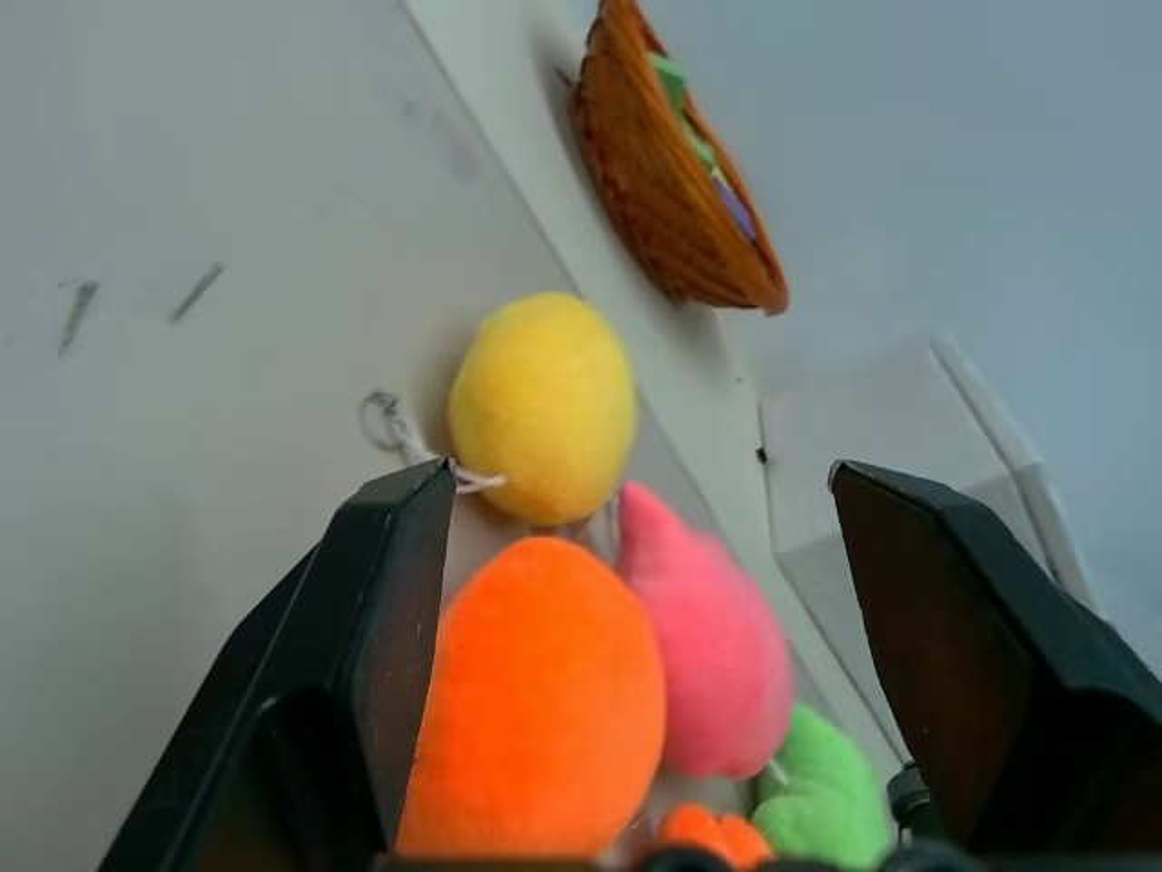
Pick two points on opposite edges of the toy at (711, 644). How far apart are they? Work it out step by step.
Real size: about 8.6 cm
Endpoints: (681, 521), (744, 777)
Size in pixels = sqrt((744 - 681)^2 + (777 - 521)^2) = 264 px
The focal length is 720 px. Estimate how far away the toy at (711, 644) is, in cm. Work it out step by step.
Distance from the camera = focal length * real size / size in pixels = 720 * 8.6 / 264 = 23.5 cm
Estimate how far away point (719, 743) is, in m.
0.222
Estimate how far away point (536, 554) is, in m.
0.179
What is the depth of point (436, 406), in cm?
22.3
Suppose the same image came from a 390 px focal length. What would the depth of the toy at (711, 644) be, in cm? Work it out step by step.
Distance from the camera = focal length * real size / size in pixels = 390 * 8.6 / 264 = 12.7 cm
